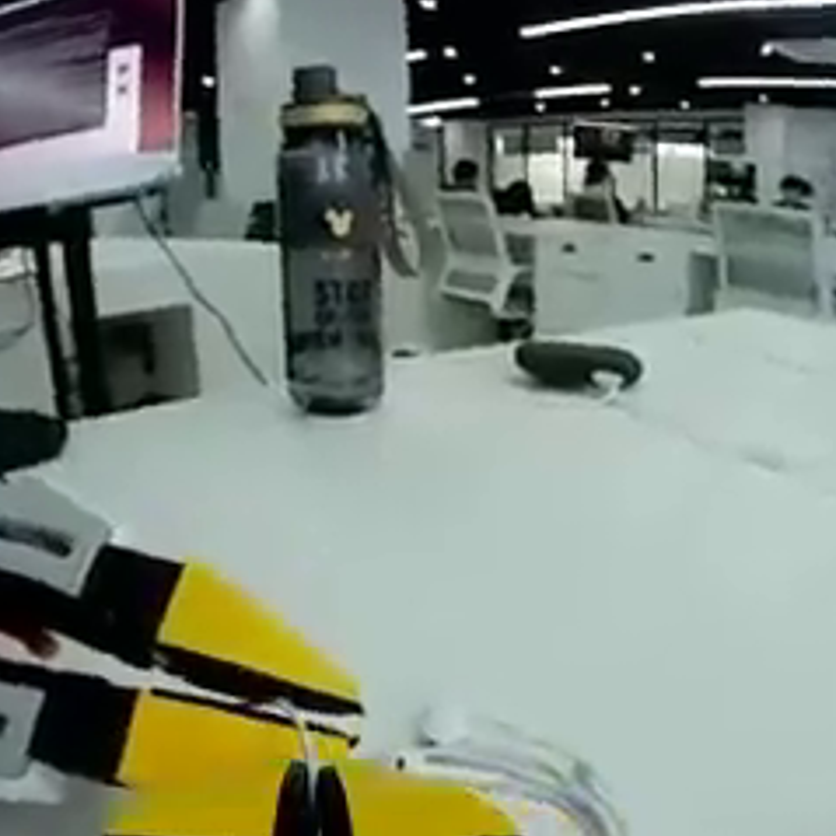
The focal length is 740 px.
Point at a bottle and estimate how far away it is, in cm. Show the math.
Location: (330, 134)
Endpoints: (281, 241), (379, 241)
Size in the image = 379 − 281 = 98 px
Physical size ≈ 6.8 cm
Distance = focal length × physical size ÷ size in the image = 740 × 6.8 ÷ 98 = 51.3 cm
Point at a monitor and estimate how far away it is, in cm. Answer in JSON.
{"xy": [50, 92], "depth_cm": 71.0}
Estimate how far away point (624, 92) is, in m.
4.937
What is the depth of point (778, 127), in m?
4.494
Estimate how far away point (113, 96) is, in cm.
69.3
